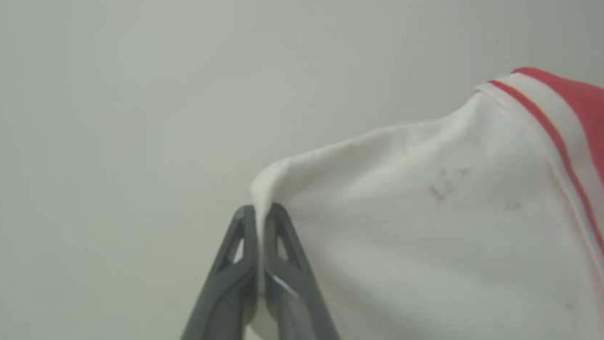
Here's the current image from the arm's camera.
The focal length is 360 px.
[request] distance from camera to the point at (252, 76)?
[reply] 43.8 centimetres.
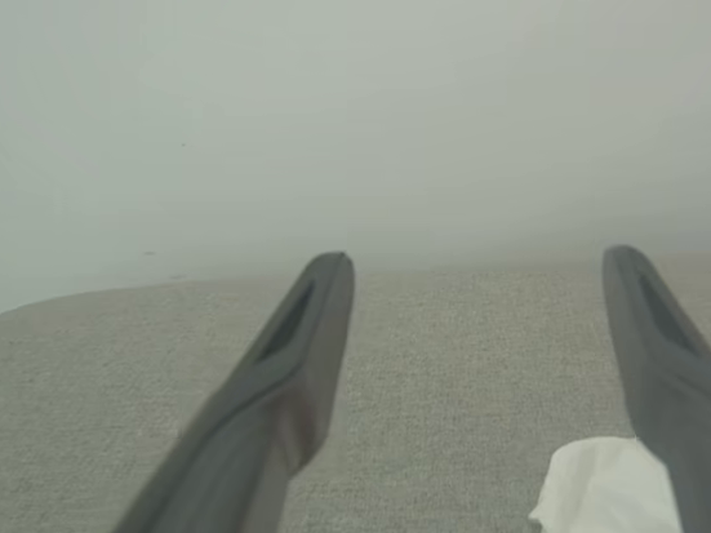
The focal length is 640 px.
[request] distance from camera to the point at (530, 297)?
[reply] 38.2 centimetres.
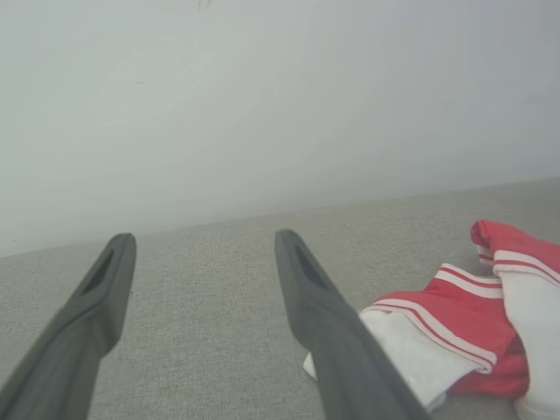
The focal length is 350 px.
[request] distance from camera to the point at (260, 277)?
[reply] 32.8 centimetres.
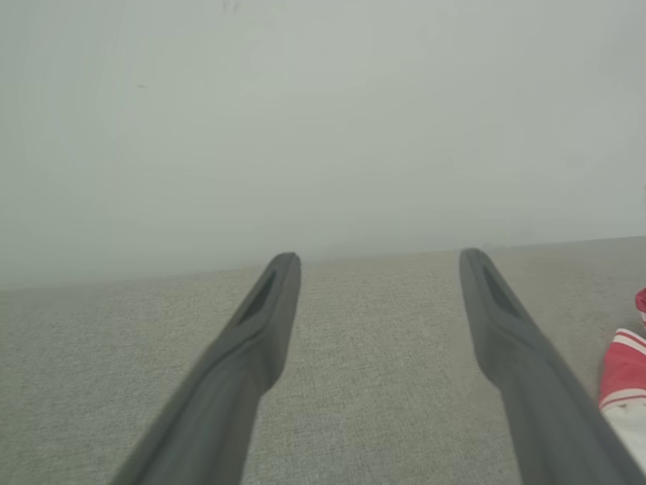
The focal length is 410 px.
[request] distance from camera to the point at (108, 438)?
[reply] 25.3 centimetres.
